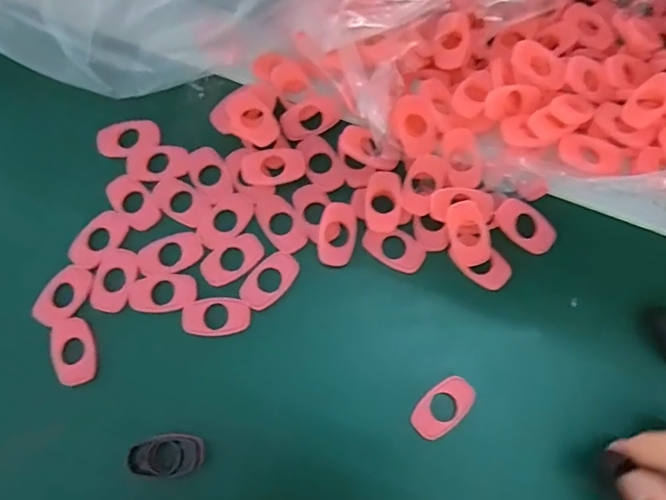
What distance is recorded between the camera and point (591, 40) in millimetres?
288

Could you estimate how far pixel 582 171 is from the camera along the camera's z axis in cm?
24.7

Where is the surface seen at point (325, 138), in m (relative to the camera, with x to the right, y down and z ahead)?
(-0.004, -0.062, 0.276)

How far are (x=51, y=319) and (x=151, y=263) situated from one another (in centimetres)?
5.5

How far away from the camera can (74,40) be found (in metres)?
0.259

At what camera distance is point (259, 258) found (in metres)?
0.255

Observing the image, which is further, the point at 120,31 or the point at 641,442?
the point at 120,31

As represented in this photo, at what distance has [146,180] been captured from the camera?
268mm

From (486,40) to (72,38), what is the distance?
22.0 centimetres

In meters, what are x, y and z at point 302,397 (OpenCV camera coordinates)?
(-0.017, 0.082, 0.271)

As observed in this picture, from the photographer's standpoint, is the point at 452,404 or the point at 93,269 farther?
the point at 93,269

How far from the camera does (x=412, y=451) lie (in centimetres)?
28.7

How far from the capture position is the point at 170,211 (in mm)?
266

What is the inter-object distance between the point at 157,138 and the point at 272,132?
2.56 inches

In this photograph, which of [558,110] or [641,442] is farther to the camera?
[558,110]

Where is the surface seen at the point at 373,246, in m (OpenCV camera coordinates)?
(0.021, -0.002, 0.252)

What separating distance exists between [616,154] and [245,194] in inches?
7.79

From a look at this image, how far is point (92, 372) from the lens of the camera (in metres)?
0.248

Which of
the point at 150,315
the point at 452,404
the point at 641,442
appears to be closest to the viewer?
the point at 641,442

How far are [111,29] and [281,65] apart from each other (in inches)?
3.44

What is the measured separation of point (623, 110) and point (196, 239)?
236 millimetres

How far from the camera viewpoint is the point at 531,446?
0.910 ft

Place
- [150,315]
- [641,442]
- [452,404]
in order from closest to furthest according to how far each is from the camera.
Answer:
[641,442]
[452,404]
[150,315]
